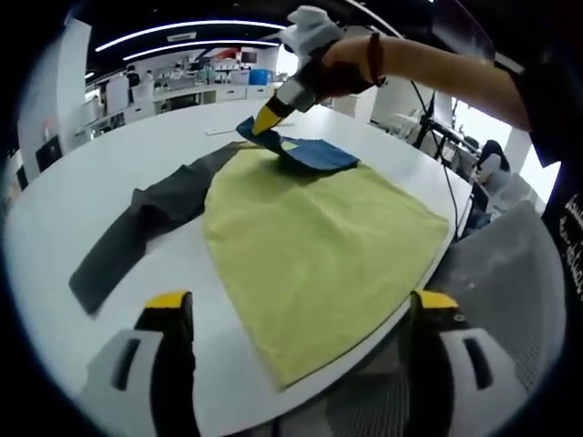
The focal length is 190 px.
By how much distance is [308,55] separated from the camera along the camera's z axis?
0.172m

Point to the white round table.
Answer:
[91,173]

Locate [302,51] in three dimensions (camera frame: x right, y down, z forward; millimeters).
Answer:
(4, -196, 169)

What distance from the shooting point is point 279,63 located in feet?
17.516

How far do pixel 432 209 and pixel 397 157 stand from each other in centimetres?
25.7

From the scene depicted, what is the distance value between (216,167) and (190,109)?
2.436ft

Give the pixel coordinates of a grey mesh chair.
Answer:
[511, 273]

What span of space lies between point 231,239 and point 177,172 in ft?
0.677

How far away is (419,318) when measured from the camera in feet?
0.242

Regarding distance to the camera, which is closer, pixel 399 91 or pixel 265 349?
pixel 265 349

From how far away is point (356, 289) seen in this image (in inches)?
7.25

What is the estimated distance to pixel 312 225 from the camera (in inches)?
9.81

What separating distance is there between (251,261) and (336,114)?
93.0cm

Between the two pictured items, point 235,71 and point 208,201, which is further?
point 235,71

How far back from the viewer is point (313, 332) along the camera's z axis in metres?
0.147

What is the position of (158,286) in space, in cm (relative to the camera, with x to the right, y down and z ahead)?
(-14.6, 7.4, 15.1)

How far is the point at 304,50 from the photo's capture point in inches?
6.61

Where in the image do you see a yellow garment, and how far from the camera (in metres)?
(319, 246), 0.224 metres

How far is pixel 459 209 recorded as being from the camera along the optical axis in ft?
1.158

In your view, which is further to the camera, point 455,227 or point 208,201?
point 455,227
